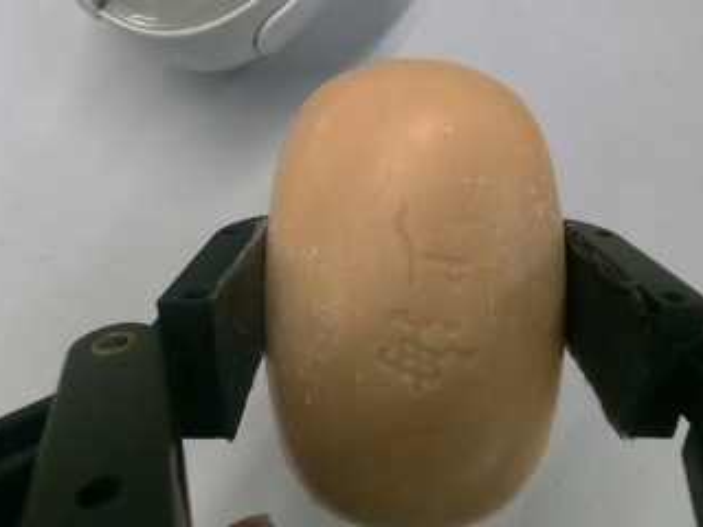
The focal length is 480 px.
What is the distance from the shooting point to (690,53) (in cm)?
18.8

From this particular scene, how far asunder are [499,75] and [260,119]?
0.10 m

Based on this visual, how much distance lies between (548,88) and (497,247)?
0.462 ft

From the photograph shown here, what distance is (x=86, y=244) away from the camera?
0.599 feet

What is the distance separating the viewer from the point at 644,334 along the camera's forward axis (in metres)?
0.07

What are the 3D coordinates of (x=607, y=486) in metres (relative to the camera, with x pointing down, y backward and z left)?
(0.084, -0.173, -0.097)

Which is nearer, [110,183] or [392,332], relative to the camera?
[392,332]

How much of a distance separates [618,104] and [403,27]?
0.09 metres

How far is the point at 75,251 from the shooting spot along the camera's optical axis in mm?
182

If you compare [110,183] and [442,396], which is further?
[110,183]

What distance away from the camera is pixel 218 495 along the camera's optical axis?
17.4 centimetres

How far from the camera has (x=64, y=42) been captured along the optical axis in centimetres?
19.1

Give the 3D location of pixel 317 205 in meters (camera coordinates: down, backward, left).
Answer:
(-0.010, -0.079, 0.005)

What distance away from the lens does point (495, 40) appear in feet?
0.62

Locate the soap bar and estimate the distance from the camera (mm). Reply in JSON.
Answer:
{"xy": [416, 297], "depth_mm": 75}

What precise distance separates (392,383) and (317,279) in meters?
0.02

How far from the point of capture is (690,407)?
0.07m

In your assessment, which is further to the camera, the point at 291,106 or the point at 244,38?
the point at 291,106
